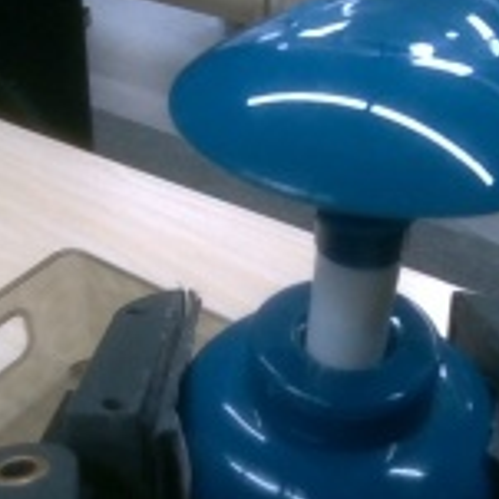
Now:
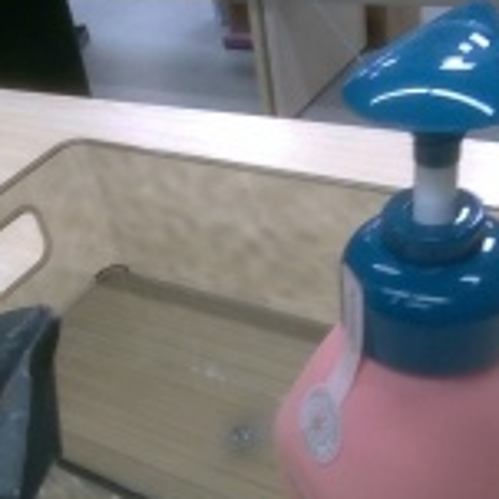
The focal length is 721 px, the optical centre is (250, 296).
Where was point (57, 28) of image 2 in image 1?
[61, 19]
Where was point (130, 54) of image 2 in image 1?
[129, 47]
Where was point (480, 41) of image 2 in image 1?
moved
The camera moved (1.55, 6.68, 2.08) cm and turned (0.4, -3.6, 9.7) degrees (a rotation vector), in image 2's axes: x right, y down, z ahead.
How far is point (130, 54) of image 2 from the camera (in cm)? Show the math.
Same point in image 1: (129, 47)
Lens distortion: small
With the camera's turn undone = (129, 47) rotated by (-0.4, 3.6, -9.7) degrees = (136, 75)
Parallax in y = 75 - 54 = 21 px
Pixels from centre = 75 - 296 = -221 px
Depth = (focal length · move down - pixels from centre · move ahead) / parallax = (721 · 6.68 - (-221) · 2.08) / 21 = (4816.28 - (-459.68)) / 21 = 5275.96 / 21 = 251.2 cm
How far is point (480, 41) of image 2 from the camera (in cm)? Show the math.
Same point in image 1: it moved, so can't triangulate
Estimated depth ≈ 12.1 cm
